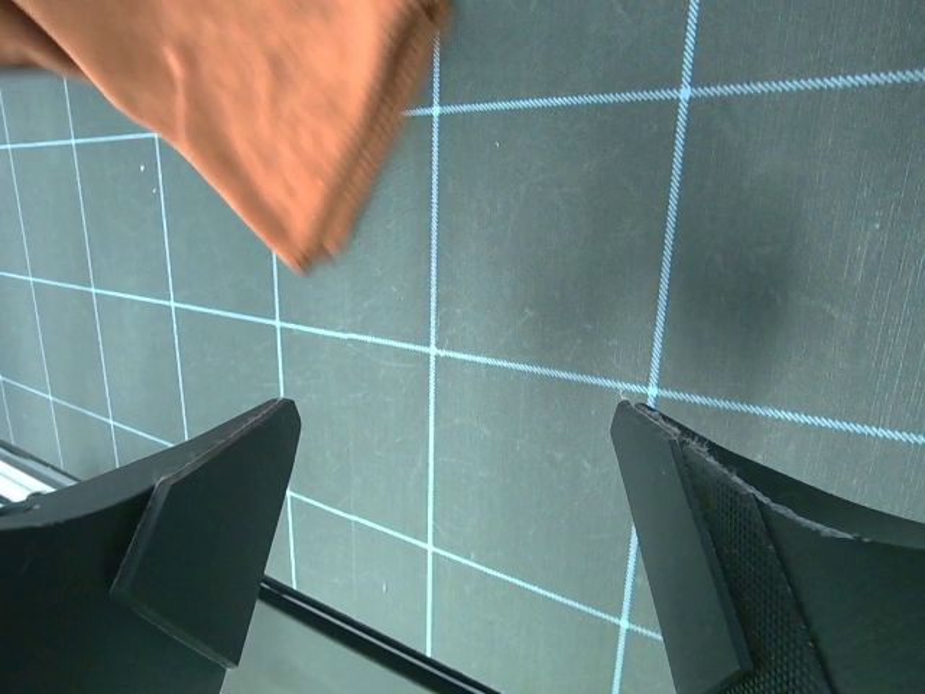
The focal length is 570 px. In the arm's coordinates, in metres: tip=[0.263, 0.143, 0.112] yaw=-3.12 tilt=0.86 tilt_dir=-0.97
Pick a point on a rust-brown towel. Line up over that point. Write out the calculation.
Rust-brown towel: at (281, 94)
Going straight down, the gripper lands at: (588, 352)
Gap right in the image ≈ -0.158 m
Gap up in the image ≈ 0.115 m
Image right, in the arm's axes = (cos(yaw), sin(yaw)) = (cos(-3.12), sin(-3.12)) = (-1.000, -0.022)
Image up, in the arm's axes = (-sin(yaw), cos(yaw)) = (0.022, -1.000)
Move = gap right × image right + gap up × image up = -0.158 × (-1.000, -0.022) + 0.115 × (0.022, -1.000) = (0.161, -0.112) m
New position = tip + move = (0.263, 0.143) + (0.161, -0.112) = (0.424, 0.031) m
Length of the move = √(0.161² + (-0.112)²) = 0.196 m
Lined up to begin with (within 0.02 m)? 0.196 ≥ 0.02, so no
